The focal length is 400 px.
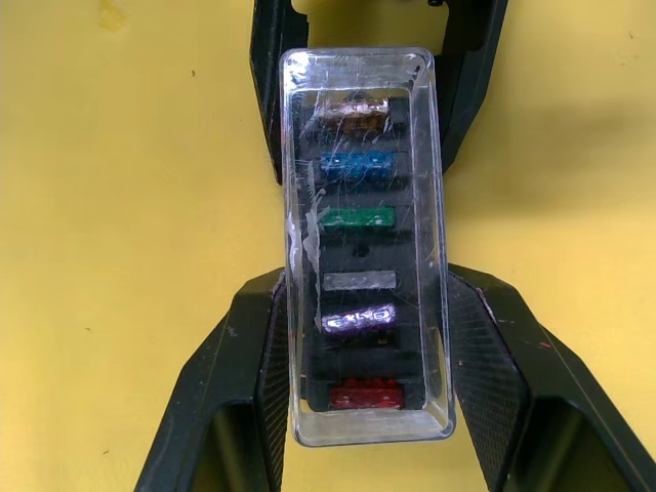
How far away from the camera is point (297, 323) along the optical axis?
94 mm

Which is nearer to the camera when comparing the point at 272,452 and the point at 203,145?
the point at 272,452

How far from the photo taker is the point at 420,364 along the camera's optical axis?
9.3 centimetres

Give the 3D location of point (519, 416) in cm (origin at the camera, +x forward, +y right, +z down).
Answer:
(6.0, 2.9, 2.7)

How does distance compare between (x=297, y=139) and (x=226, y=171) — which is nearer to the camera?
(x=297, y=139)

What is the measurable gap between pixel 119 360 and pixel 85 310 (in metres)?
0.02

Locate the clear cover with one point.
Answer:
(367, 241)

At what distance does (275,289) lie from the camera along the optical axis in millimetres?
83

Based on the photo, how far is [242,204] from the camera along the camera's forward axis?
13.5 centimetres

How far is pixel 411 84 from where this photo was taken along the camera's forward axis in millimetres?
98

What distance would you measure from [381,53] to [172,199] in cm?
8.3

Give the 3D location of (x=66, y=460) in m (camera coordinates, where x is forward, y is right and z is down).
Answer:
(0.128, -0.084, 0.071)

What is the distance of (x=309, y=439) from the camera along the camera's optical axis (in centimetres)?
9.0

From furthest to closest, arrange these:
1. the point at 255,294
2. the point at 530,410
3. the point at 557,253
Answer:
the point at 557,253 → the point at 255,294 → the point at 530,410

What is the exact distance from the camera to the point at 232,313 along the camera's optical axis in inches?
2.89

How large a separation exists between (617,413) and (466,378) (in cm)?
2.7

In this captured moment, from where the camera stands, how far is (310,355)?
9.4 cm

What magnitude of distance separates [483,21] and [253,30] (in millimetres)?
68
